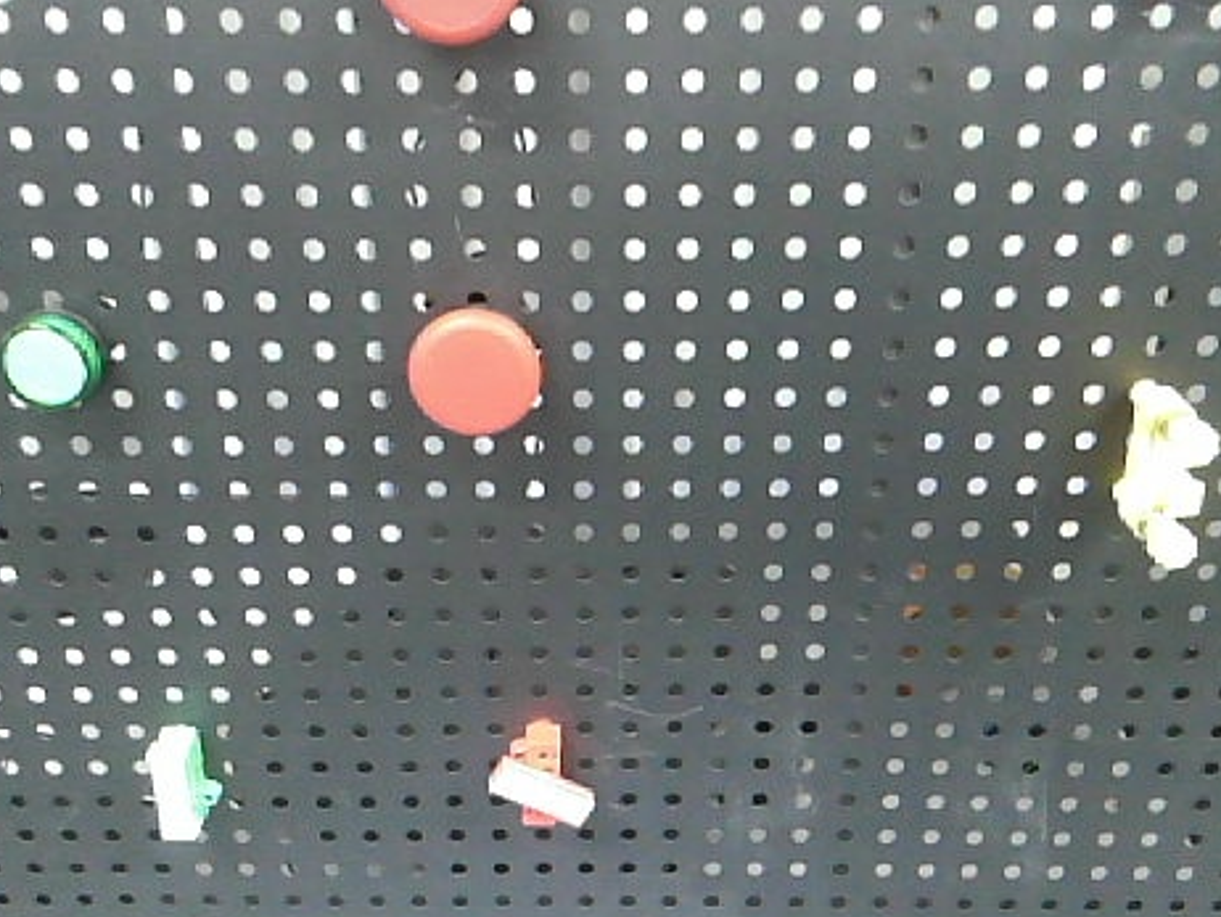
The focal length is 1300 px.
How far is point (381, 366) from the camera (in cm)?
39.8
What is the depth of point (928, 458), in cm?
41.2
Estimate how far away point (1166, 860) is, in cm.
48.3
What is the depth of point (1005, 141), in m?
0.371
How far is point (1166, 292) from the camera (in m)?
0.390
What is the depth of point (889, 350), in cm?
39.5
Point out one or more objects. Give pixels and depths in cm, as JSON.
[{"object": "green round push button", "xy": [51, 360], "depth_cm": 38.7}, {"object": "black perforated pegboard panel", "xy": [820, 495], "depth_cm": 41.8}]
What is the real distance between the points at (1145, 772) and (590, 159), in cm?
29.2
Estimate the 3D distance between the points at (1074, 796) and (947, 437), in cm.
15.5
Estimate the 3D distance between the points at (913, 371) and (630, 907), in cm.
23.2
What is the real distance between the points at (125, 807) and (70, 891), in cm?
5.0
